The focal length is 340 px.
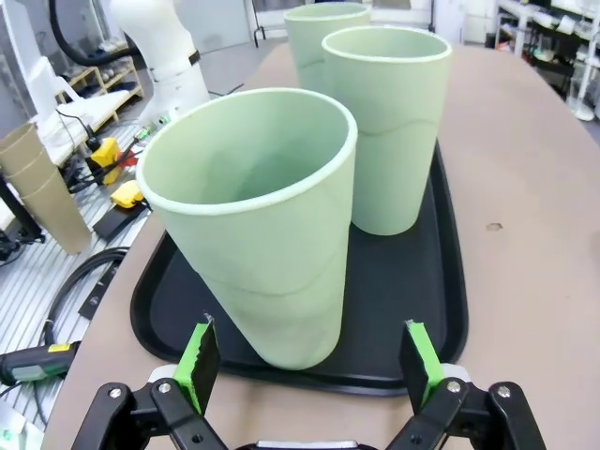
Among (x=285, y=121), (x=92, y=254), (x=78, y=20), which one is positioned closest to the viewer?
(x=285, y=121)

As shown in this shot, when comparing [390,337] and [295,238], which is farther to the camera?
[390,337]

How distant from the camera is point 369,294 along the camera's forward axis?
25.3 cm

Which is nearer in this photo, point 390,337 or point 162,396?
point 162,396

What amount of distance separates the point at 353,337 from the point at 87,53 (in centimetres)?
360.7

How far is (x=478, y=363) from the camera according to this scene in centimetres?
20.6

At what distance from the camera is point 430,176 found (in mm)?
336

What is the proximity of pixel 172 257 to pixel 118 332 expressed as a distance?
0.086m

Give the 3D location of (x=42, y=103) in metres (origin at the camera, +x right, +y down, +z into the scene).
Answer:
(-0.642, -0.336, 0.621)

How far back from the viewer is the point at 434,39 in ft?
0.652

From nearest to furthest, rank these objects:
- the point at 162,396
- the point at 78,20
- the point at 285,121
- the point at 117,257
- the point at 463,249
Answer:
the point at 162,396 < the point at 285,121 < the point at 463,249 < the point at 117,257 < the point at 78,20

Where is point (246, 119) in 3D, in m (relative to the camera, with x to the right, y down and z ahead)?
(-0.027, -0.059, 0.159)

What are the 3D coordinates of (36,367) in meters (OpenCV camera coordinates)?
(-0.368, 0.177, 0.345)

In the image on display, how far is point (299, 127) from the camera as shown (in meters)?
0.157

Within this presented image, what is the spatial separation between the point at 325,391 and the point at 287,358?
3.7 centimetres

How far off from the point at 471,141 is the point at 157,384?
0.415m

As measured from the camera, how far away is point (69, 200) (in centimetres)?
49.6

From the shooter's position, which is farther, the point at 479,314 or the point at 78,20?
the point at 78,20

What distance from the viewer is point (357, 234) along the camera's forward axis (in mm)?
294

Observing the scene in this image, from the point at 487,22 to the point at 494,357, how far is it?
13.812 ft

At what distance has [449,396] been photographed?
0.304 ft

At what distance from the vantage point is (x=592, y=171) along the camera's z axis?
32.0cm

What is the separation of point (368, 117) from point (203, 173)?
10.6cm
